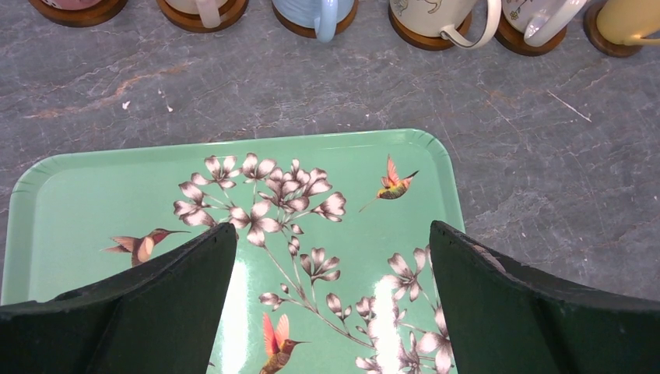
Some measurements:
What's the distance from my viewpoint to the surface at <197, 195>? Reply in plain English.
It's about 352 mm away.
Please tell me whether the surface at <34, 257> or the surface at <576, 94> is farther from the camera. Reply in plain English.
I think the surface at <576, 94>.
Judging from the image, how far is the surface at <576, 94> from the surface at <34, 257>? Reply in plain English.
roughly 649 mm
The surface at <144, 195> nearer to the lens than the surface at <524, 191>?
yes
The surface at <478, 125> is less than 800 mm from camera, true?
yes
What is the Euclidean distance between the surface at <351, 178> and the surface at <478, 125>? Reply in plain English.
Looks like 175 mm.
Report the depth value at the surface at <351, 178>. Reply in plain English.
About 375 mm.
